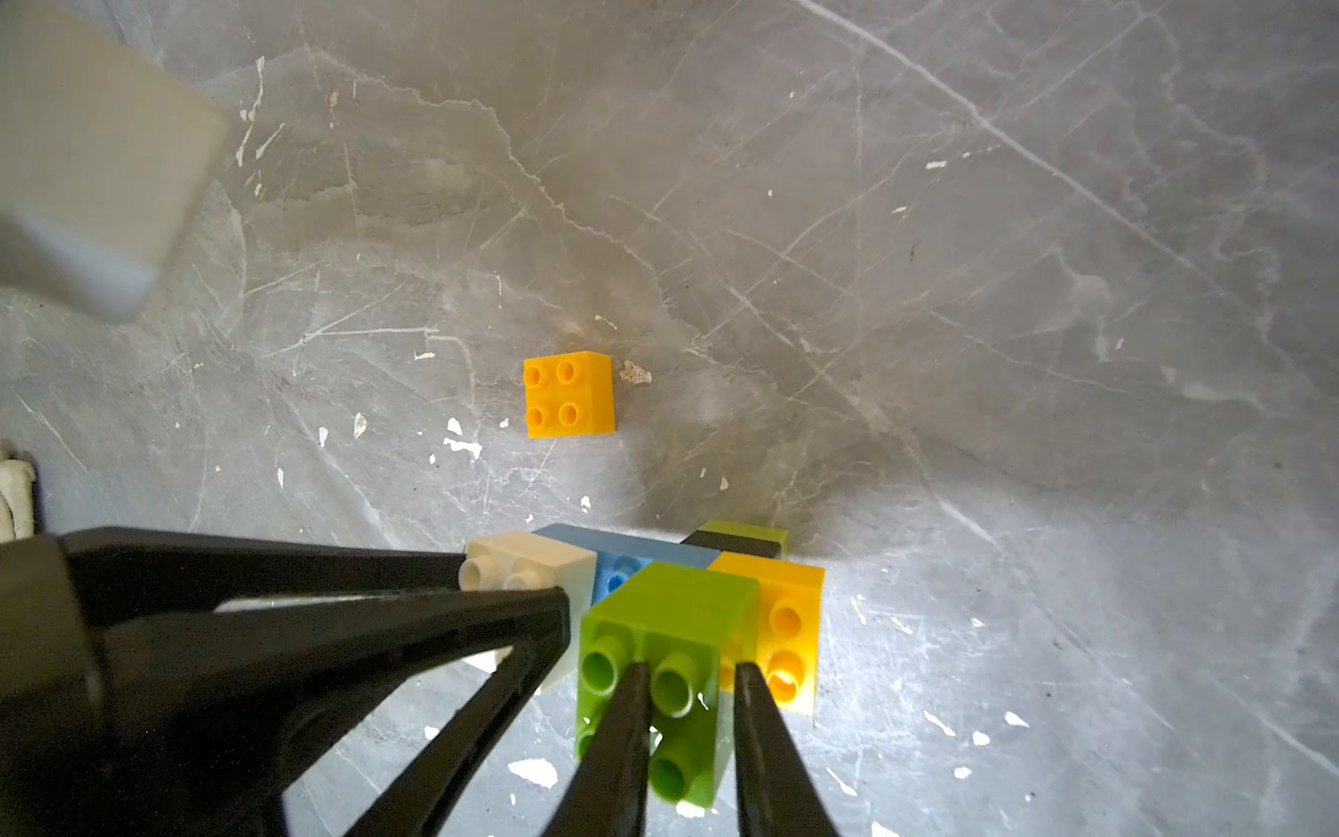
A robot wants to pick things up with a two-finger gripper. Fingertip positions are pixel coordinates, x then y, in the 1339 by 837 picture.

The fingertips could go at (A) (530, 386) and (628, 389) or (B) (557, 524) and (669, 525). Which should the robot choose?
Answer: A

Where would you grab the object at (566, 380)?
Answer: [[523, 483], [623, 294]]

